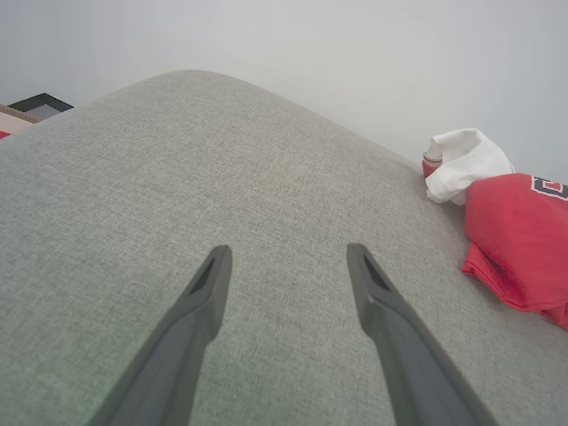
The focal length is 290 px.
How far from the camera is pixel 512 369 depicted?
0.594ft

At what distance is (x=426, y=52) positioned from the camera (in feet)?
1.58

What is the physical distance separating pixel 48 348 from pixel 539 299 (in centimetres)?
29.4

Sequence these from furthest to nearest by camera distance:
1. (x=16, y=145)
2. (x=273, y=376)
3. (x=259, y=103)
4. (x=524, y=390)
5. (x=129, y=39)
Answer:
1. (x=129, y=39)
2. (x=259, y=103)
3. (x=16, y=145)
4. (x=524, y=390)
5. (x=273, y=376)

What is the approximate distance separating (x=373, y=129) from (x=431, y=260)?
0.41m

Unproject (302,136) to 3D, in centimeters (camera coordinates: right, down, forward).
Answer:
(2.0, -8.4, 32.1)

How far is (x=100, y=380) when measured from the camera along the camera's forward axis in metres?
0.12

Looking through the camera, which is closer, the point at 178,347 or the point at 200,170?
the point at 178,347

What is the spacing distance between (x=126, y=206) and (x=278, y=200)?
105 millimetres

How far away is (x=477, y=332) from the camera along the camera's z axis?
193 mm

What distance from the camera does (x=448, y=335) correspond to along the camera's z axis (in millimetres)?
185

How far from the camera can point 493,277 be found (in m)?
0.22

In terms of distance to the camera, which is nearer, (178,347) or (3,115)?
(178,347)

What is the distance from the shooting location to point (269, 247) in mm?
194

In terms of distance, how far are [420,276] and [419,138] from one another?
0.43 m

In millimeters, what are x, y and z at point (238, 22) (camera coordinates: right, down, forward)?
(-84, -351, 546)

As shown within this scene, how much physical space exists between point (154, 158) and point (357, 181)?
0.596 ft

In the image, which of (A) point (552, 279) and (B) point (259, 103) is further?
(B) point (259, 103)

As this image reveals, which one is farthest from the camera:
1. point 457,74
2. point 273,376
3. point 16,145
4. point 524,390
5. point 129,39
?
point 129,39

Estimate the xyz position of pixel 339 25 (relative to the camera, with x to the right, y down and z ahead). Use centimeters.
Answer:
(9.5, -32.2, 50.0)

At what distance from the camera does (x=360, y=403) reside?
142 mm

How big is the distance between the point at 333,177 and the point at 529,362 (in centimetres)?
20.8

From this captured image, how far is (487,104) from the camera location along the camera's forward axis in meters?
0.50
